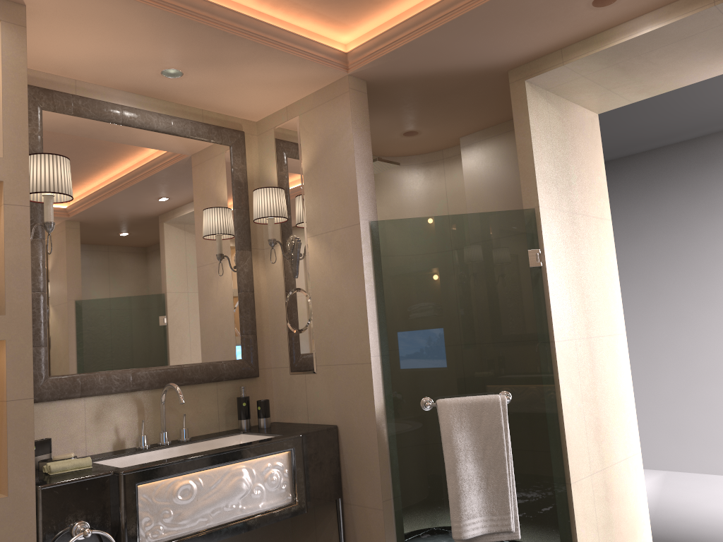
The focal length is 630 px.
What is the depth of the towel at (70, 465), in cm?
228.3
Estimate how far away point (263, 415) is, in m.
3.054
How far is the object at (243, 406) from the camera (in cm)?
308.8
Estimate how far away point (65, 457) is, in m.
2.355
